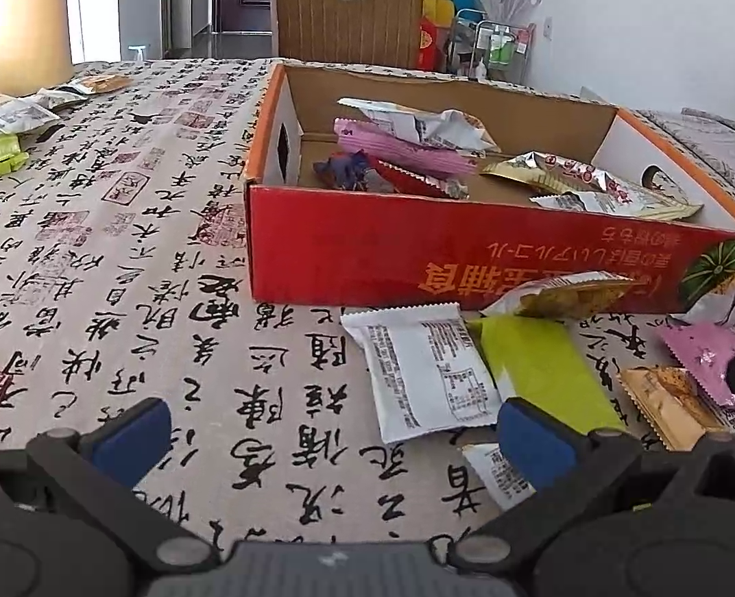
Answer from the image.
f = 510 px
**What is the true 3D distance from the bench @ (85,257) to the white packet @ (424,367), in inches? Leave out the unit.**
8.2

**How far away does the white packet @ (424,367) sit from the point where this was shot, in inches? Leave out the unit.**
9.0

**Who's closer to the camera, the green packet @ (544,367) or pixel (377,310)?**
green packet @ (544,367)

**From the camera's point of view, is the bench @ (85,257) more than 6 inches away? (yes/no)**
Yes.

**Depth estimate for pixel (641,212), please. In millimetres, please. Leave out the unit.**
313

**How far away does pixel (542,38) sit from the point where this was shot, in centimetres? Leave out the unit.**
180.2

